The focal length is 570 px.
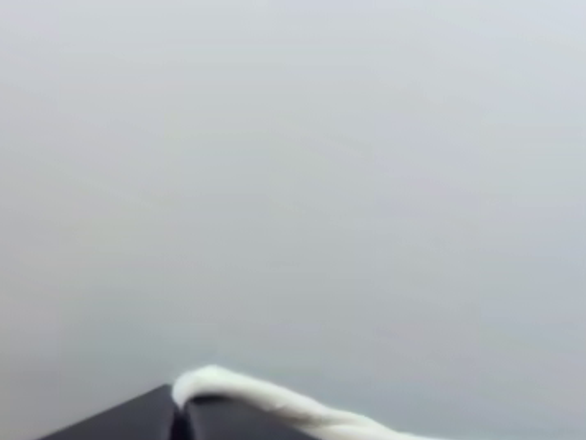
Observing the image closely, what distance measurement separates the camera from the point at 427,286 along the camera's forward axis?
485mm

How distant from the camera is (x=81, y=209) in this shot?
0.480m

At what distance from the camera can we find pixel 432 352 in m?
0.497

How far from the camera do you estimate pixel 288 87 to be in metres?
0.455

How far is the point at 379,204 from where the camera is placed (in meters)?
0.472

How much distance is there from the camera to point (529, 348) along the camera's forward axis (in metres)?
0.494

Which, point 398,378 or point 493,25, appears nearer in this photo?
point 493,25

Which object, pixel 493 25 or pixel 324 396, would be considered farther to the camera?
pixel 324 396

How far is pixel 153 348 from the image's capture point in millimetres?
503

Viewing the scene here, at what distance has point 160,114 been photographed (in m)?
0.462

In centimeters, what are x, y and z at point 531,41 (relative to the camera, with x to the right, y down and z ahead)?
(21.0, -15.2, 44.2)

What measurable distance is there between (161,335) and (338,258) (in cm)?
17.6

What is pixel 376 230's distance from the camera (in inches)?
18.75

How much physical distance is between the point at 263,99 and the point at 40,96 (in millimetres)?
199

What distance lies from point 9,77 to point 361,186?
12.91 inches

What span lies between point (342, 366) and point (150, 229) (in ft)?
0.696

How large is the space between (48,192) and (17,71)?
11.7 centimetres

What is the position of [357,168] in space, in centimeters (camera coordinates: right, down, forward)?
(5.4, -4.3, 46.6)

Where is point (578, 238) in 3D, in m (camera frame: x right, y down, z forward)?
(0.264, 0.013, 0.473)

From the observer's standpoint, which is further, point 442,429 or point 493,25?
point 442,429

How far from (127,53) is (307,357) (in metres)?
0.310
